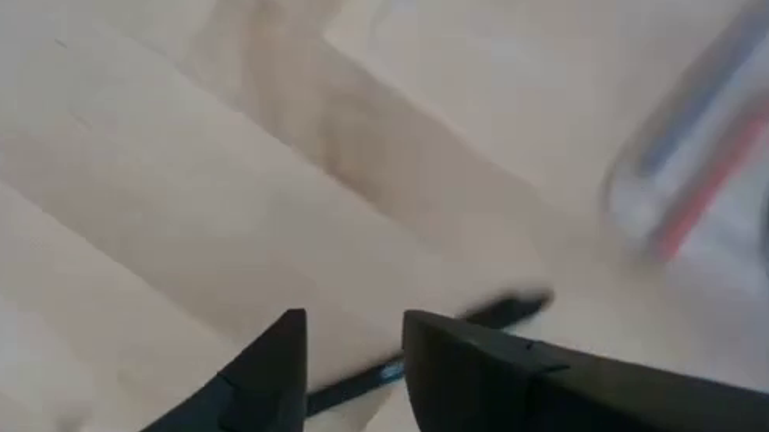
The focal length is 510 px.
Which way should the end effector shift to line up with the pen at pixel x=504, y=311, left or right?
right

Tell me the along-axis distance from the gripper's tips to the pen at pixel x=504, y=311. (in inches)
4.5 inches

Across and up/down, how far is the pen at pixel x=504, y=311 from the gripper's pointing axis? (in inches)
2.9 inches to the right, 2.3 inches down

